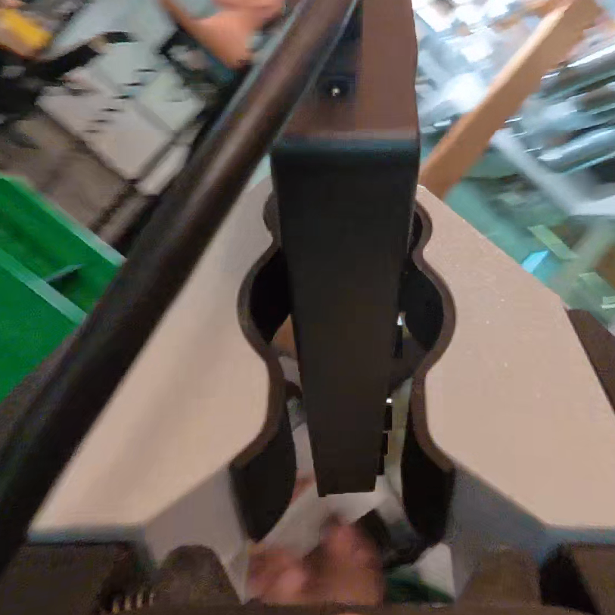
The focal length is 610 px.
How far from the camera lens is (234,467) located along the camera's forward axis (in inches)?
2.88

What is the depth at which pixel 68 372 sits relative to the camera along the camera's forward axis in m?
0.062

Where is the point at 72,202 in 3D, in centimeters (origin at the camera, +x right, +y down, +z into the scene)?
(-169.6, -81.1, 459.2)

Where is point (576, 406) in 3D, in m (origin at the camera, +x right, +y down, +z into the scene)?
(0.035, 0.012, 0.076)

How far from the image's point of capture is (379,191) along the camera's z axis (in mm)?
88

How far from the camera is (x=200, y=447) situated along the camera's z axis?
0.075 metres

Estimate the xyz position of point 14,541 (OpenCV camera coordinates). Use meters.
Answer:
(-0.028, 0.022, 0.065)

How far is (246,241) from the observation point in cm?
10.8

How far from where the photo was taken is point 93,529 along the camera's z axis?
6.9cm

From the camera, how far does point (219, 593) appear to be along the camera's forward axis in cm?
6.2

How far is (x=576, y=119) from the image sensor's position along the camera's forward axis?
363.2cm

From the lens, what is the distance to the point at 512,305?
0.302 ft
